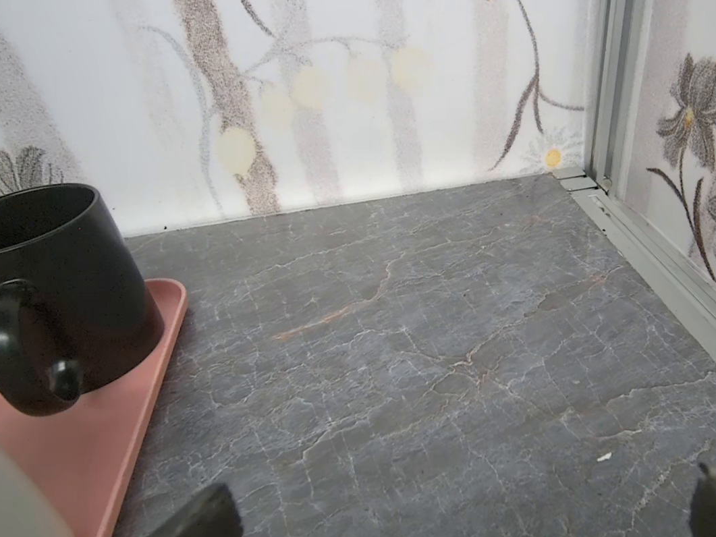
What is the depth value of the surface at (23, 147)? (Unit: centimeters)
~50.5 cm
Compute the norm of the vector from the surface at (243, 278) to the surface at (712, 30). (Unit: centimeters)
~41.8 cm
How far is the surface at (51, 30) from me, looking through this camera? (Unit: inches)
~17.9 in
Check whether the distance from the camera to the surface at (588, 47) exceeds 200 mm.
yes
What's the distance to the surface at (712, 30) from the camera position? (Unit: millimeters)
~301 mm
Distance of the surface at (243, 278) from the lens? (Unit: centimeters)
~40.0 cm
